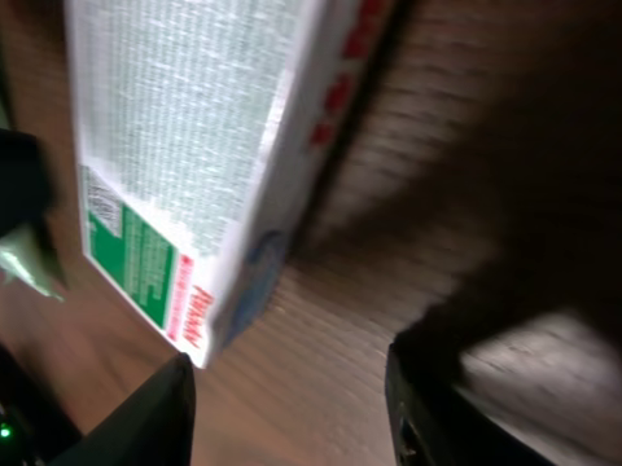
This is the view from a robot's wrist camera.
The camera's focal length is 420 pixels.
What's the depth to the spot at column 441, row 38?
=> about 6.6 centimeters
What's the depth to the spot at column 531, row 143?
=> about 6.5 centimeters
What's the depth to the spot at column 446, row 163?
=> about 7.3 centimeters
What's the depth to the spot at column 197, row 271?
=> about 8.6 centimeters
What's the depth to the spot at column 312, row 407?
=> about 12.3 centimeters
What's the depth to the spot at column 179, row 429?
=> about 8.0 centimeters
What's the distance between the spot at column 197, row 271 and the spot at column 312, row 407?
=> about 6.1 centimeters
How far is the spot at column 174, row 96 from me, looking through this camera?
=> about 6.8 centimeters
